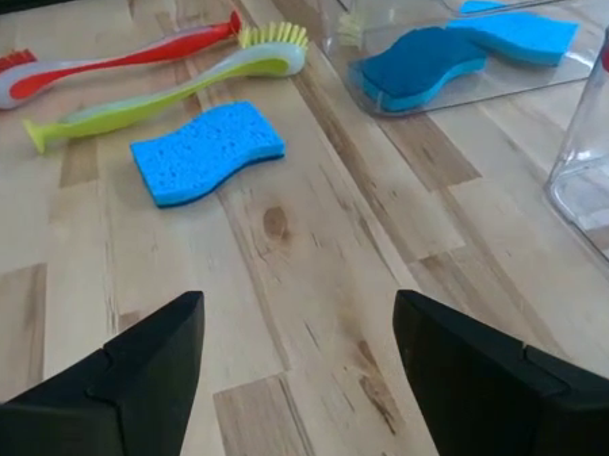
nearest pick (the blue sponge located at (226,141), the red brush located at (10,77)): the blue sponge
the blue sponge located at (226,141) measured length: 10.4 cm
